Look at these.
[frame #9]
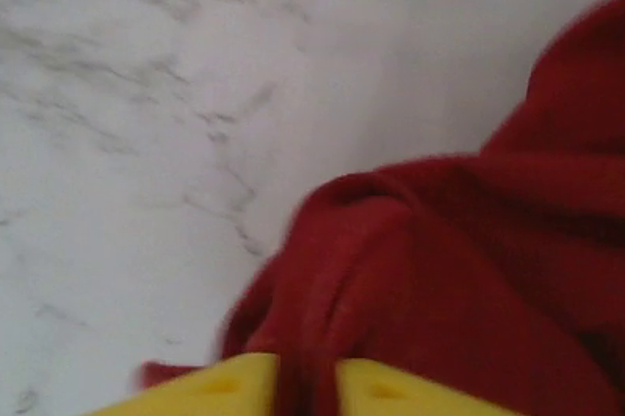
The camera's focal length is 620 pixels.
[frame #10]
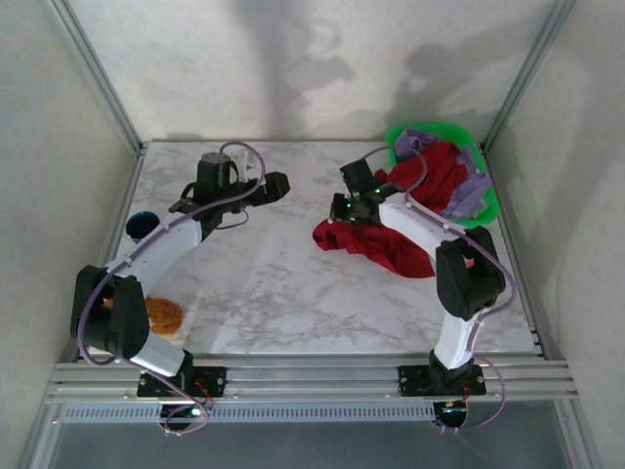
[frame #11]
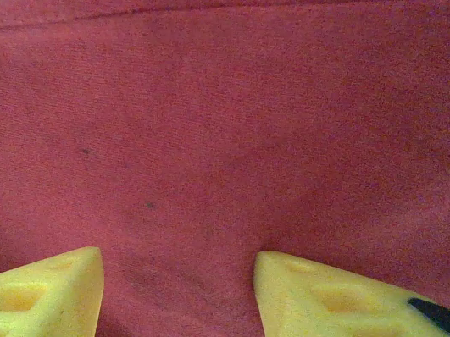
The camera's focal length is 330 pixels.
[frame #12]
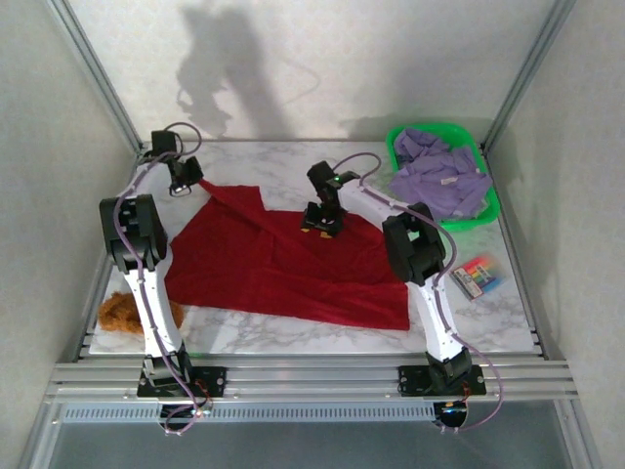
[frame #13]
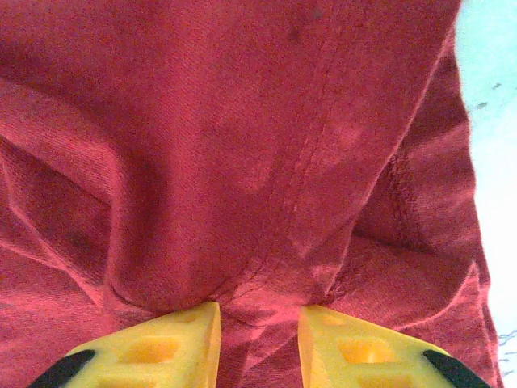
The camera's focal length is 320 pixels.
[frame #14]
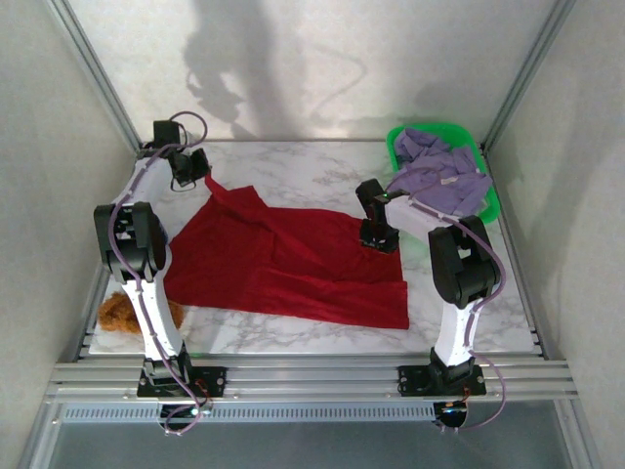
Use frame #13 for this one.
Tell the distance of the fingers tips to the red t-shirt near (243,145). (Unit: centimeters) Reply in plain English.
The distance from the fingertips to the red t-shirt near (243,145) is 5.1 cm.
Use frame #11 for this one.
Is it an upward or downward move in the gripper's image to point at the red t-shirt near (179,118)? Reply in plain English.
For the fingers to point right at the red t-shirt near (179,118), the wrist-cam view says move up.
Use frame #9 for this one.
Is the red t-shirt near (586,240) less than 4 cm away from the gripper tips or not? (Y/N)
N
